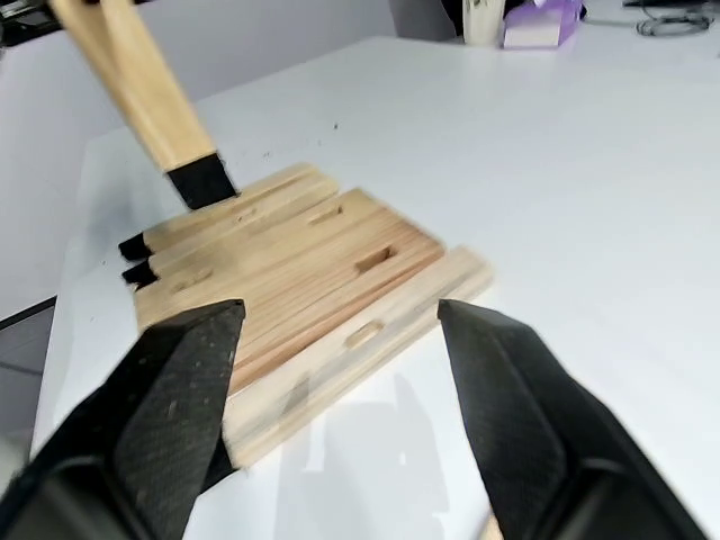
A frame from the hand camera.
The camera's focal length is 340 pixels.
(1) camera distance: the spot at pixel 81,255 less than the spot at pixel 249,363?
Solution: No.
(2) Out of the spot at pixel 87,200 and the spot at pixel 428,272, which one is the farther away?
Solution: The spot at pixel 87,200.
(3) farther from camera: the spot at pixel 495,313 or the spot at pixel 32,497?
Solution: The spot at pixel 495,313.
